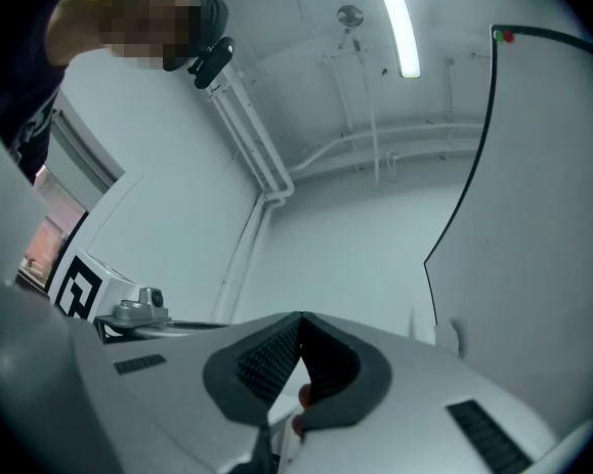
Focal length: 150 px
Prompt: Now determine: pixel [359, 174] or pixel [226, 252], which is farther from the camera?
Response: pixel [359, 174]

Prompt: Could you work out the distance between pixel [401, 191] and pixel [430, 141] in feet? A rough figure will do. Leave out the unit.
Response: 3

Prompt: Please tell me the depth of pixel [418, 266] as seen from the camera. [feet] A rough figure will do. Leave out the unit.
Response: 4

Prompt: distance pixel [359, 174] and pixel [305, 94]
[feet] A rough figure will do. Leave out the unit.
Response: 5

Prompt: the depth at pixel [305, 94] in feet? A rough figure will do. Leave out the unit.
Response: 5

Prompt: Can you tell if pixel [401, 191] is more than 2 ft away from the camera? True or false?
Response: True.

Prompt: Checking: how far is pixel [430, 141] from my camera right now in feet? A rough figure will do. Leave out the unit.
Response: 5

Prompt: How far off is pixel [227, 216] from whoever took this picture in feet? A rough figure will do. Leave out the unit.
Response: 5

